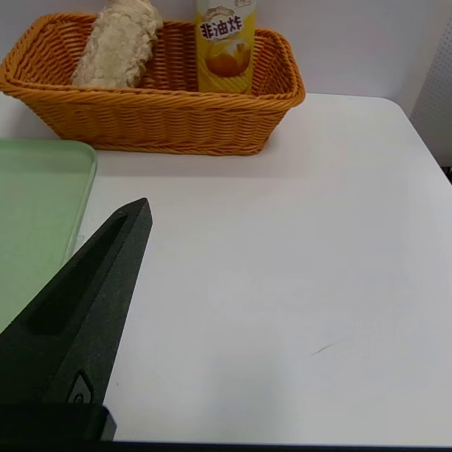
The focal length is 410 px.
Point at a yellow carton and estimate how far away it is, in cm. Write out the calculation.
Pixel: (217, 63)
Edge pixels: (196, 46), (253, 46)
Size in the image = 253 - 196 = 57 px
True size ≈ 6.0 cm
Depth = focal length × true size / size in the image = 410 × 6.0 / 57 = 43.2 cm
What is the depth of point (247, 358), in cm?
29.7
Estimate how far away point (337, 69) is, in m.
0.59
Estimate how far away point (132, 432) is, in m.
0.25
